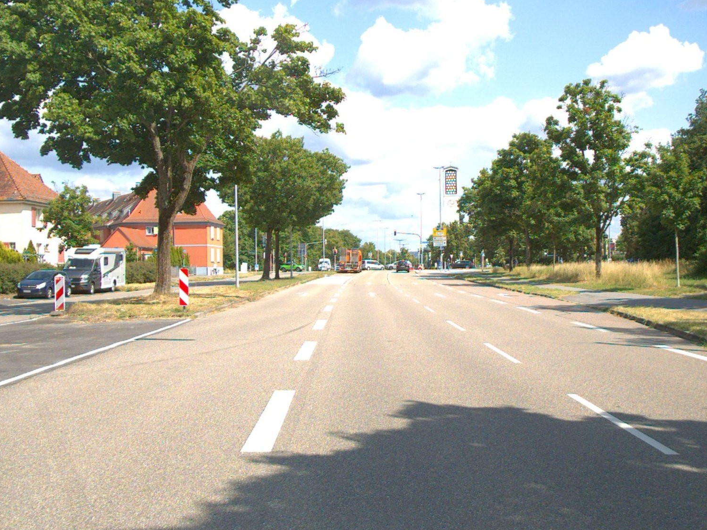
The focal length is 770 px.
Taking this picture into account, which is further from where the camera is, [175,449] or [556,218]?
[556,218]

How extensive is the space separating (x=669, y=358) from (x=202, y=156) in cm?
2296

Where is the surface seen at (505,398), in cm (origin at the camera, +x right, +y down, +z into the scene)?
(172, 145, 866)

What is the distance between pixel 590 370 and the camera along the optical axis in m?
11.2

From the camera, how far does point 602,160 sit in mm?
53518

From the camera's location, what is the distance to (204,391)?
9.16m

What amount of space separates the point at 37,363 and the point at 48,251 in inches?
2191

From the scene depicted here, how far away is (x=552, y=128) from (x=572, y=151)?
2.51 metres

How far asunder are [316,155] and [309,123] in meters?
31.9

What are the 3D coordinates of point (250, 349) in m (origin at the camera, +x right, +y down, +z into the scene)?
(-1.82, 1.42, 13.57)

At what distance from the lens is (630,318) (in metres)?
21.7

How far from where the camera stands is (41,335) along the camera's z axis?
16.9 meters

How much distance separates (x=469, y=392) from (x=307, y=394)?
6.23ft

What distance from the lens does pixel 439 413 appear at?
7.86 meters

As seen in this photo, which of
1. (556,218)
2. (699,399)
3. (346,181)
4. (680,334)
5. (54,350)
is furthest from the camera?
(346,181)

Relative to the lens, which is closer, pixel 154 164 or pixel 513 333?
pixel 513 333

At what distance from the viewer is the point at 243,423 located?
7.31m

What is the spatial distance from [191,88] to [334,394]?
1650 centimetres

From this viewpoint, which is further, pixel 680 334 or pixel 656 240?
pixel 656 240

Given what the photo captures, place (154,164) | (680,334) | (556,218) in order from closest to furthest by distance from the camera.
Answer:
1. (680,334)
2. (154,164)
3. (556,218)

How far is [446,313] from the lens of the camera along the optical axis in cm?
2389

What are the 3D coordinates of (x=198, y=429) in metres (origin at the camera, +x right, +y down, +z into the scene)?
(-1.42, 1.44, 7.07)

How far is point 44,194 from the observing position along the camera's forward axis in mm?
64316
